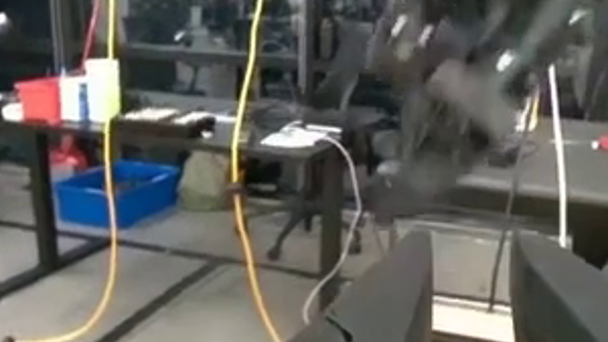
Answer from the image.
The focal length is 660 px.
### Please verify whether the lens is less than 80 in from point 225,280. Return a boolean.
False

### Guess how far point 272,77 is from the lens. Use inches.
Roughly 148.1 in.

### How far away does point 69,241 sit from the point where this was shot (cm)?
Roughly 326.8 cm.

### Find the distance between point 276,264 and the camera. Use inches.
Roughly 115.5 in.

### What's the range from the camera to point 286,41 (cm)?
Roughly 367.1 cm.

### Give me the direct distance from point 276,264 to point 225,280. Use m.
Roughly 0.225 m.

